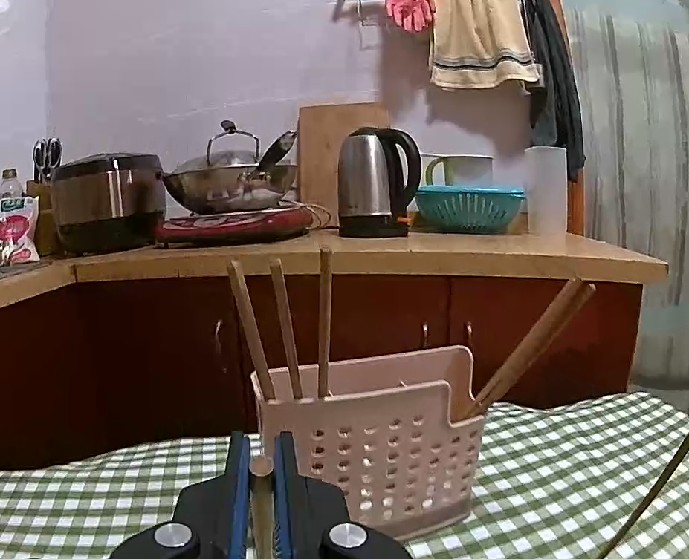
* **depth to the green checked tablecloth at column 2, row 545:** 0.27 meters
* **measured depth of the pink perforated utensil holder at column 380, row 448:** 0.32 meters
